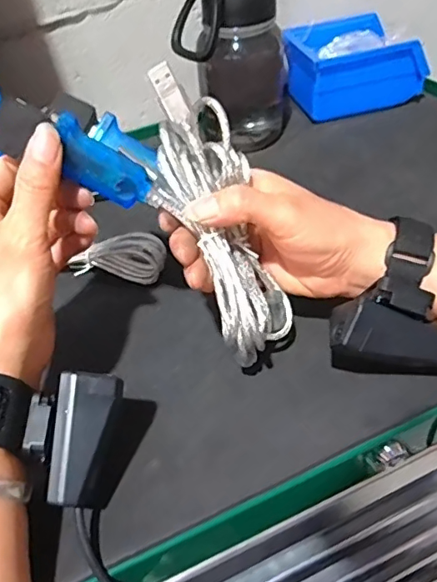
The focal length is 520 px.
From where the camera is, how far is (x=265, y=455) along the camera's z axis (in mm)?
314

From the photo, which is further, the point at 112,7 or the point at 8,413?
the point at 112,7

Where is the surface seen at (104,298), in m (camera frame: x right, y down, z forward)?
(-0.095, 0.008, 0.436)

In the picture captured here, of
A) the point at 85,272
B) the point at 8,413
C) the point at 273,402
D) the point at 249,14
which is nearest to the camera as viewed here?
the point at 8,413

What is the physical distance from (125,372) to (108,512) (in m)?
0.105

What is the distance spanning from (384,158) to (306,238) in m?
0.309

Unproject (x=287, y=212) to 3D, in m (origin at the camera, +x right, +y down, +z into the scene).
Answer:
(0.039, -0.043, 0.308)

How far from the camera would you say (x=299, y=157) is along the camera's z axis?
0.582 m

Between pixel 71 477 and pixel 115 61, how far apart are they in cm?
48.0

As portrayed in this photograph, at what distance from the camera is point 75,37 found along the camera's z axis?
566 mm

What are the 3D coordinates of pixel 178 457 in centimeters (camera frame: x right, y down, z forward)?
(-2.5, 10.2, 30.9)

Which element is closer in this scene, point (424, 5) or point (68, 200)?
point (68, 200)

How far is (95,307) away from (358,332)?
219 millimetres

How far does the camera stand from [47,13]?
21.47 inches

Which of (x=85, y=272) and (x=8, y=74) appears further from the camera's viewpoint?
(x=8, y=74)

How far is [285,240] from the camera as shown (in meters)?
0.315

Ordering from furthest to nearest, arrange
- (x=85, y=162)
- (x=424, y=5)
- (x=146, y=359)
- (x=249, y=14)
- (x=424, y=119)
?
(x=424, y=5)
(x=424, y=119)
(x=249, y=14)
(x=146, y=359)
(x=85, y=162)

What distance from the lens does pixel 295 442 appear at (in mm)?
320

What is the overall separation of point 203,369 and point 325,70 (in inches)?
15.66

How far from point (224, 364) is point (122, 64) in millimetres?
389

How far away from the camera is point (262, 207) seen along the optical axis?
30.3 cm

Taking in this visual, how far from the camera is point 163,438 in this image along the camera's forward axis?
31.7 centimetres

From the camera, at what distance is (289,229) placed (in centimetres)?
31.1
